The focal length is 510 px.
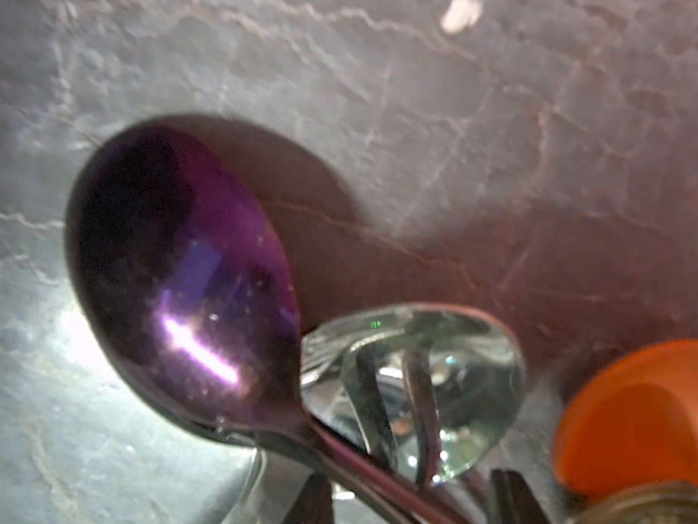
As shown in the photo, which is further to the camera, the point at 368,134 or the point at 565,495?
the point at 565,495

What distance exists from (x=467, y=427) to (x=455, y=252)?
35 millimetres

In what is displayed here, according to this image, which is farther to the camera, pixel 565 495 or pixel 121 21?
pixel 565 495

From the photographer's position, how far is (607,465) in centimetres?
10.6

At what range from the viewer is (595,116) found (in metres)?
0.094

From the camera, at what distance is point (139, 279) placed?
0.096 meters

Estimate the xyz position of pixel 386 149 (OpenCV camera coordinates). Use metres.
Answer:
(0.008, -0.021, 0.098)

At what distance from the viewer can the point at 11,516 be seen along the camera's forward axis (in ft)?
0.426

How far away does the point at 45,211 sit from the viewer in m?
0.106

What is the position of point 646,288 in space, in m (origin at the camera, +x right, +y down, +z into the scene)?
(0.064, 0.005, 0.104)

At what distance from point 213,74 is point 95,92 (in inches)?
0.85

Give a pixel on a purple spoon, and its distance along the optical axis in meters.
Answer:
(186, 280), 0.096 meters

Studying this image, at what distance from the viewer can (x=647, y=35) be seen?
88 millimetres

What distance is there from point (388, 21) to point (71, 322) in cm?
8.4

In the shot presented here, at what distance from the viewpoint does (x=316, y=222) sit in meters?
0.104

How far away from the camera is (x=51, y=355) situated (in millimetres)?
116

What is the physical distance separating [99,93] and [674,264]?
0.118m

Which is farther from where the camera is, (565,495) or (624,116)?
(565,495)
